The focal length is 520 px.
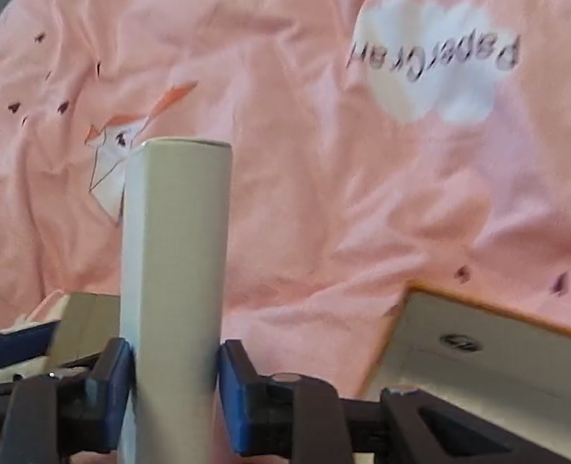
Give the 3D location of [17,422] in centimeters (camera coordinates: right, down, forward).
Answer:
(-3.9, 2.9, 6.9)

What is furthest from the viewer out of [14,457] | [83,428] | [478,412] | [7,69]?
[7,69]

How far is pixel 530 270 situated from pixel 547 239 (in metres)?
0.026

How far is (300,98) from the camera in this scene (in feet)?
1.439

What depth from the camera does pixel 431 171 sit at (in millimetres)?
396

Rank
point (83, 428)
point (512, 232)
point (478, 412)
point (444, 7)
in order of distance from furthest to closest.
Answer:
point (444, 7)
point (512, 232)
point (478, 412)
point (83, 428)

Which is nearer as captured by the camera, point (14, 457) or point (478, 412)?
point (14, 457)

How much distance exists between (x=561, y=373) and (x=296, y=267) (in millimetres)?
195

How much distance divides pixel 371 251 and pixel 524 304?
0.383 feet

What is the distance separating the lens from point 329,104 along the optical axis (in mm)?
429

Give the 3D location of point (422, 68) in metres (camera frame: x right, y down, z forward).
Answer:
(0.117, -0.132, 0.415)

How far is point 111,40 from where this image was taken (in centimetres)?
51.3

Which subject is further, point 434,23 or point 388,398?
point 434,23

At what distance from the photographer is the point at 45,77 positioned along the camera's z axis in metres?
0.482

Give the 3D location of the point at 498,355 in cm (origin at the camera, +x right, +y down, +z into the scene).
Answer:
(12.0, 6.7, 27.4)

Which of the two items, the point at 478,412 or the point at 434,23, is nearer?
the point at 478,412

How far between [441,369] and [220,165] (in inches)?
9.65

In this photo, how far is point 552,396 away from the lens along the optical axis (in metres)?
0.287

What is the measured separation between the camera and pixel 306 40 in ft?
1.526

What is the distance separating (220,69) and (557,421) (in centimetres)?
38.3

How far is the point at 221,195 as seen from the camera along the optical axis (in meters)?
0.130

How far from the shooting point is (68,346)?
25.5cm

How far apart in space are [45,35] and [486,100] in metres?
0.443
